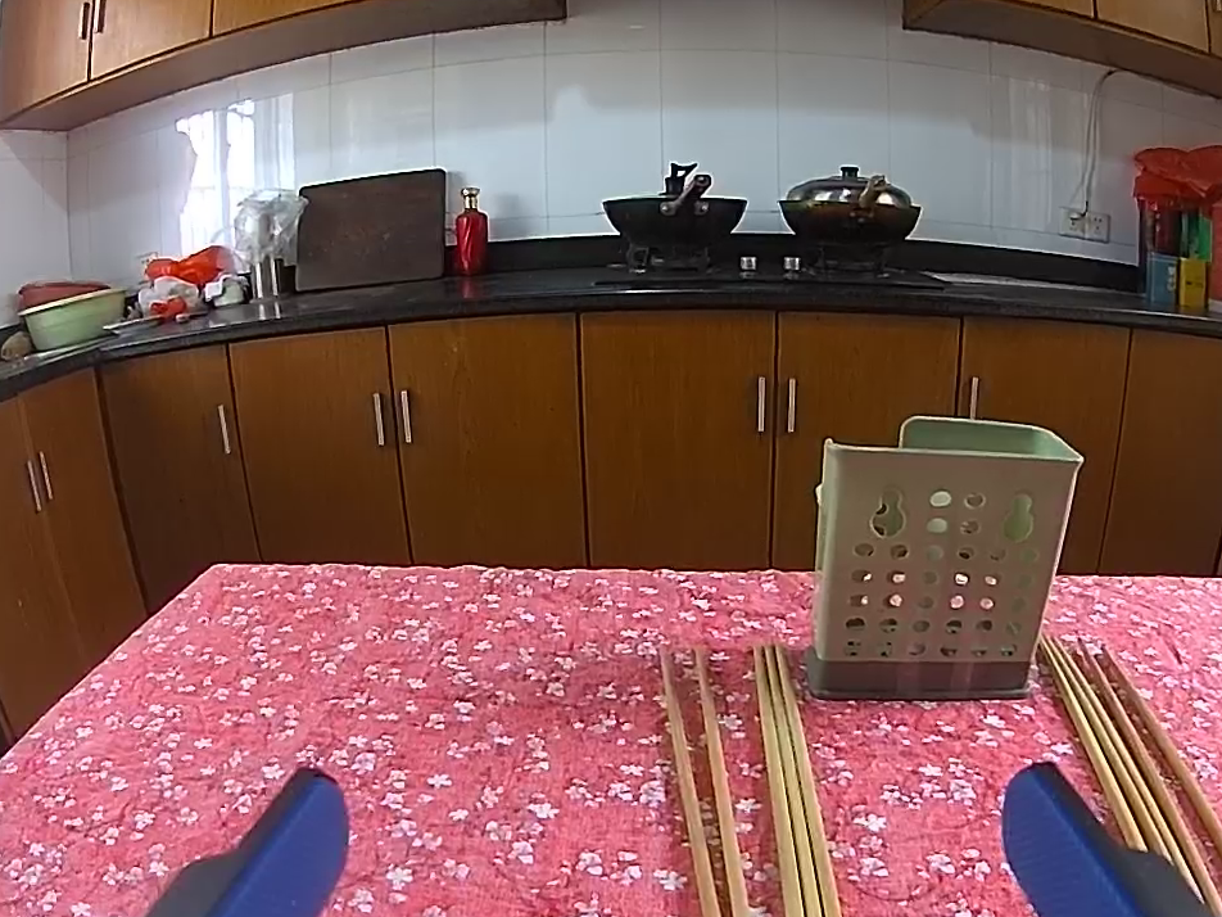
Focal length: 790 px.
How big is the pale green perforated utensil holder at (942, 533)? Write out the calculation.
True size ~ 15.4 cm
Edges: (933, 697), (954, 419)
Apparent size = sqrt((954 - 933)**2 + (697 - 419)**2) = 279 px
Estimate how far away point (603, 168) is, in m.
1.82
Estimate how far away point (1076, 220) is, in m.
1.87
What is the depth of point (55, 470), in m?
1.28
